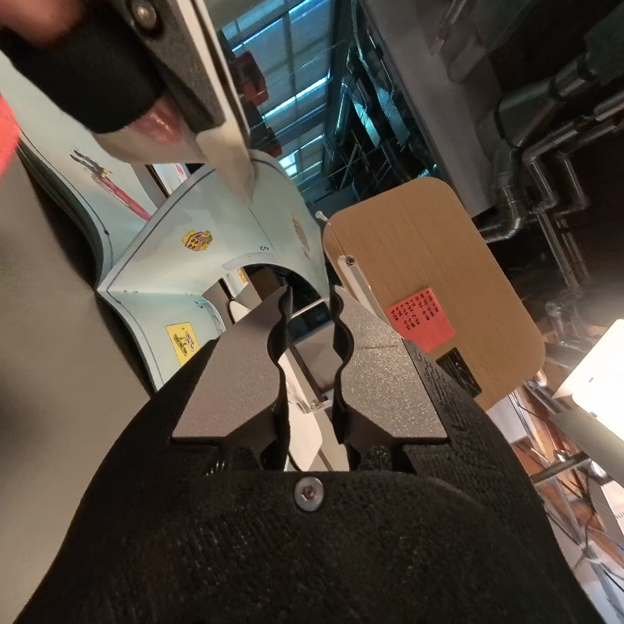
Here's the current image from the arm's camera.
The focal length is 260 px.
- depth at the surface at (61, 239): 14.7 centimetres.
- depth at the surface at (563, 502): 472.5 centimetres.
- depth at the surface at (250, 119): 375.2 centimetres.
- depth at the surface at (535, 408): 398.7 centimetres.
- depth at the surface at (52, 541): 8.4 centimetres.
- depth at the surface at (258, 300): 50.5 centimetres.
